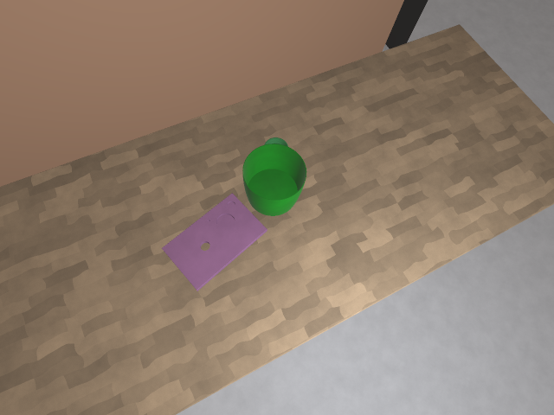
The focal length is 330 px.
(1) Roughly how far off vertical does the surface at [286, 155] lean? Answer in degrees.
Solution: 2
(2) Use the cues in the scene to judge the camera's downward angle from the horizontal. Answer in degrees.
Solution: 67
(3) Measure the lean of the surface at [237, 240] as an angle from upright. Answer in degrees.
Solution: 90
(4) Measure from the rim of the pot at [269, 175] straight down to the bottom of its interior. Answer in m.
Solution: 0.09
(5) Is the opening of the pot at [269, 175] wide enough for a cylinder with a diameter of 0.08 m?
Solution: Yes.
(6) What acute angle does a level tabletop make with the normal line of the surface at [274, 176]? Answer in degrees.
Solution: 90
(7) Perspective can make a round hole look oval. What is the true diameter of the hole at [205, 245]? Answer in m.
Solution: 0.02
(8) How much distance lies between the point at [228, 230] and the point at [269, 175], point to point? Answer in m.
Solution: 0.16
